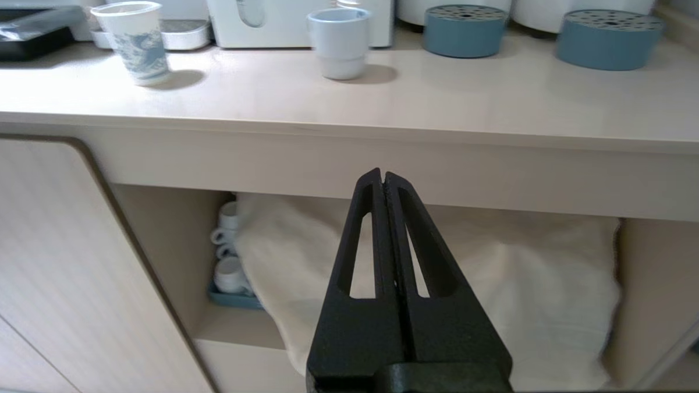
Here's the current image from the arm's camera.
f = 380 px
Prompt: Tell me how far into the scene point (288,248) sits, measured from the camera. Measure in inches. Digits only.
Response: 28.6

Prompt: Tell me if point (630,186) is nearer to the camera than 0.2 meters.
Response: no

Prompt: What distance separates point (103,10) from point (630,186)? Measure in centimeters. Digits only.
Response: 65.0

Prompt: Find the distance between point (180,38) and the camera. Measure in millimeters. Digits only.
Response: 608

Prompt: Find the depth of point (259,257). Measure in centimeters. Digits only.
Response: 73.6

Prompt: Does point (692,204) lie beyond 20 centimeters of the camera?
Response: yes

